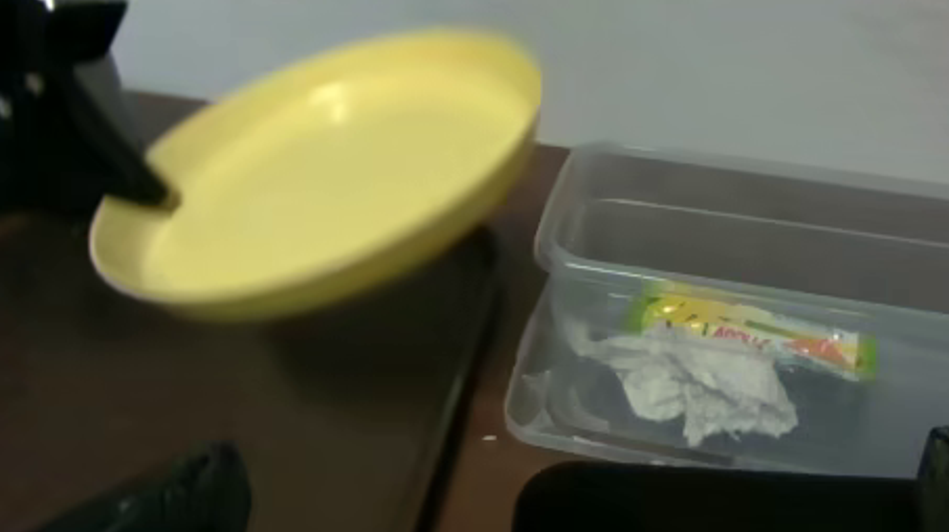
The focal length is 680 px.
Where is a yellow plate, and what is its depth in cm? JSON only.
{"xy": [338, 170], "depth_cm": 30.9}
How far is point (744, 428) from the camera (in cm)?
30.4
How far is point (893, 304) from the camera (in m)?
0.377
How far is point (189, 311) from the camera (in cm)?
24.3
